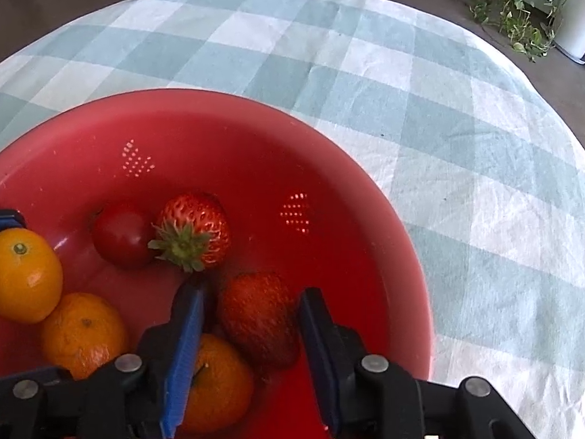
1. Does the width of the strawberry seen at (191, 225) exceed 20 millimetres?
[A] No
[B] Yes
B
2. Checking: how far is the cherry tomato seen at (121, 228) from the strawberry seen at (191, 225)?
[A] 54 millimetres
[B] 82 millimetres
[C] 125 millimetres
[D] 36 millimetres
D
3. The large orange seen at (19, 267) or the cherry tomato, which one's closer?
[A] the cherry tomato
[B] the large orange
B
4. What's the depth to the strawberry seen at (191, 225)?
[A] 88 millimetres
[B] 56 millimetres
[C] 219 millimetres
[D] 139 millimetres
D
